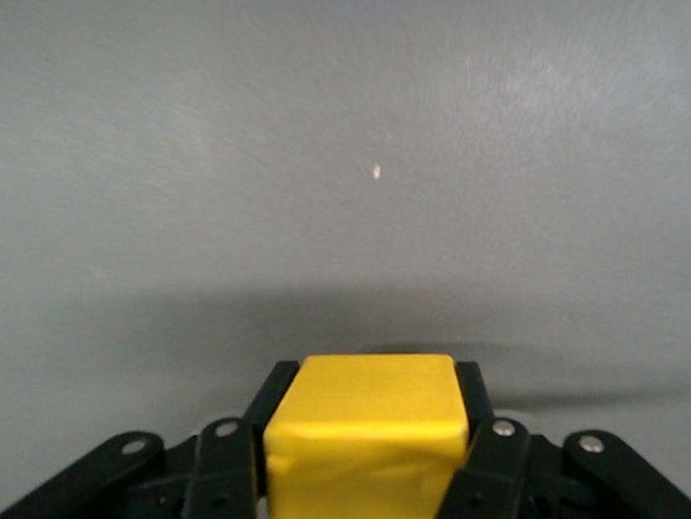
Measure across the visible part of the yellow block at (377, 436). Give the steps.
Actual span ≈ 4.9 cm
Edge pixels: (264, 436), (467, 436)
Apparent span = 467 - 264 = 203 px
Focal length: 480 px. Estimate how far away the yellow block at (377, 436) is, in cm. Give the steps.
Depth = focal length · actual span / apparent span = 480 · 4.9 / 203 = 11.6 cm
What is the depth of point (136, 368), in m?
0.19
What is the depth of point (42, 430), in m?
0.20
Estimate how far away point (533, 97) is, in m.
0.18
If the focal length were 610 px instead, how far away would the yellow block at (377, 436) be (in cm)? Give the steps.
Depth = focal length · actual span / apparent span = 610 · 4.9 / 203 = 14.7 cm
